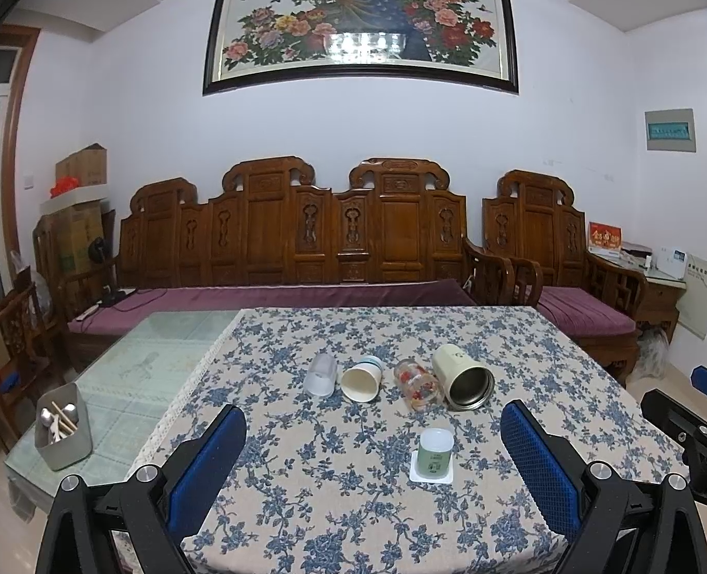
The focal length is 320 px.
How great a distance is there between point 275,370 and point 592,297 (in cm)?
161.4

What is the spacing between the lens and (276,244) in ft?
5.418

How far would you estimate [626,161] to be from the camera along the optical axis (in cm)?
143.5

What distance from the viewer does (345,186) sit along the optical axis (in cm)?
164.8

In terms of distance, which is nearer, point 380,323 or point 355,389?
point 355,389

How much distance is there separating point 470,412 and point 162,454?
21.58 inches

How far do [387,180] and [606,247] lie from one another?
4.699ft

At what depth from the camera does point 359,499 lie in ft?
1.150

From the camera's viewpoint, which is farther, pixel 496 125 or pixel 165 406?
pixel 496 125

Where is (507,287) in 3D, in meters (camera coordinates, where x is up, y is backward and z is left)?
(0.008, -1.049, -0.553)

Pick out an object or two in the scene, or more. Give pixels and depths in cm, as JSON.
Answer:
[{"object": "small cup", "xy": [435, 452], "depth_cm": 36.2}, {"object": "tablecloth", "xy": [323, 507], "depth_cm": 33.9}]

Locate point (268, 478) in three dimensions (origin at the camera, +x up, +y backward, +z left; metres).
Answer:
(-0.270, -0.381, 0.127)

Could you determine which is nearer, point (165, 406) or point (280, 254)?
point (165, 406)

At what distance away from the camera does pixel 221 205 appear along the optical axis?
164.7cm

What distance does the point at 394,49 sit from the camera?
4.598 ft

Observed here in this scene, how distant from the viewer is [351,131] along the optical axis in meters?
1.569

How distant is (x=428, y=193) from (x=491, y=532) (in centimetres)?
156.5

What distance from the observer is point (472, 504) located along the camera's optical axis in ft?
1.072
